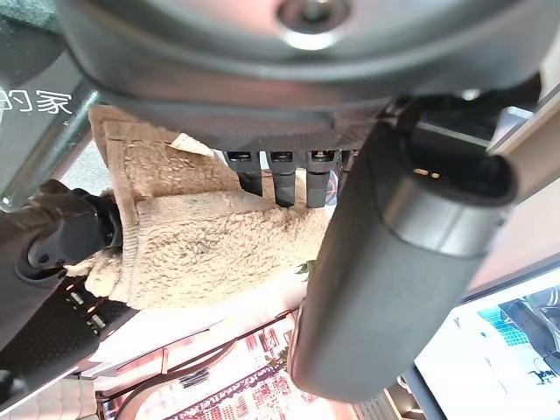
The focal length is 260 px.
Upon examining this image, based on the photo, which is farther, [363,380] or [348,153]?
[348,153]

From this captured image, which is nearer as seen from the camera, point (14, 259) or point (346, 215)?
point (346, 215)

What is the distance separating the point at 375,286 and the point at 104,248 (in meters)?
0.176

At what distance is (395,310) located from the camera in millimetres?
63

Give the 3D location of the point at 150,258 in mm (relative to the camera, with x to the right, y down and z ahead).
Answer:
(-85, 22, 157)

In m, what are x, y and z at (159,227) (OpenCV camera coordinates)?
(-0.079, 0.004, 0.155)

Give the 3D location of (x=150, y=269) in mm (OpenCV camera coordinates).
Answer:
(-86, 29, 158)

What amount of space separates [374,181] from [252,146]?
54mm

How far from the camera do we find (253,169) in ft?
0.483

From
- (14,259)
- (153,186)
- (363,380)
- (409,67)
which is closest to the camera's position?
(409,67)

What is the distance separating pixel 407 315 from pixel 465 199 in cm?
3.1

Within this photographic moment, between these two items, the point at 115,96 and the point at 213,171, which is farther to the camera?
the point at 213,171

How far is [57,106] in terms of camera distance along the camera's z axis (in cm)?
25.1

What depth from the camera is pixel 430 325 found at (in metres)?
0.065

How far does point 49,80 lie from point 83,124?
50mm

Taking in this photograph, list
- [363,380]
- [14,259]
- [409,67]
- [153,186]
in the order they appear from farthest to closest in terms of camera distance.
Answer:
1. [153,186]
2. [14,259]
3. [363,380]
4. [409,67]

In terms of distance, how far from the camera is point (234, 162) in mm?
139

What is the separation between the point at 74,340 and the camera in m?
0.179

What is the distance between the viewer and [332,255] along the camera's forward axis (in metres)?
0.070

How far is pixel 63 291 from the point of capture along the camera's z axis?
0.187 metres

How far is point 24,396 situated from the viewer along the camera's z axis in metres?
0.153

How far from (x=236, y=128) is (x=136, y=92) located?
0.86 inches
